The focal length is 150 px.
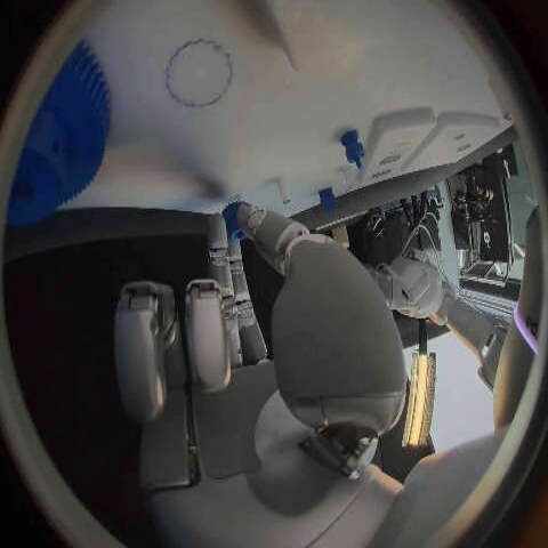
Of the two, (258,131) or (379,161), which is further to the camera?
(379,161)

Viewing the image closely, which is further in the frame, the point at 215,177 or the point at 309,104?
the point at 215,177

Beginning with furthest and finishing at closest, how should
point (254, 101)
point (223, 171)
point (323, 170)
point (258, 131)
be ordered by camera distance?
point (323, 170) > point (223, 171) > point (258, 131) > point (254, 101)

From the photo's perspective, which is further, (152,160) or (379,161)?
(379,161)

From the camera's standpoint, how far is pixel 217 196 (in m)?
0.131

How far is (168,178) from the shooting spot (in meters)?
0.080

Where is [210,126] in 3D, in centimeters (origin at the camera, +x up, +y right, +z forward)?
(5.8, -2.9, 6.0)

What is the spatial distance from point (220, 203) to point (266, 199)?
0.185ft

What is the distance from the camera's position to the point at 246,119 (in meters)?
0.063

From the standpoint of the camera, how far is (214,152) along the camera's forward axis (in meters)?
0.078

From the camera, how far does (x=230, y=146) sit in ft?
0.259

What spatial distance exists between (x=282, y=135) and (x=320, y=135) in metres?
0.029

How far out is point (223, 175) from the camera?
0.104 m

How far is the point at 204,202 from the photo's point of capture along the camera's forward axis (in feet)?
0.435

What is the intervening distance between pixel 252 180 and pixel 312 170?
0.060 metres

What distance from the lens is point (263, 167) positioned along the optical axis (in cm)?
11.1

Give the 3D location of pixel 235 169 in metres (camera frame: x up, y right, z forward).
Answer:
(0.062, -0.025, 0.103)

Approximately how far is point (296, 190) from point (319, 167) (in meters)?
0.045

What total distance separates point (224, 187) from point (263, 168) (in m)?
0.036

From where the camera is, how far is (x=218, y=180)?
0.108 m

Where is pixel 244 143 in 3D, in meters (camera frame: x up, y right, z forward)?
(0.063, -0.015, 0.080)

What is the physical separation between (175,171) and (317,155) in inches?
4.34

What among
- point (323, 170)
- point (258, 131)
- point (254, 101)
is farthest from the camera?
point (323, 170)
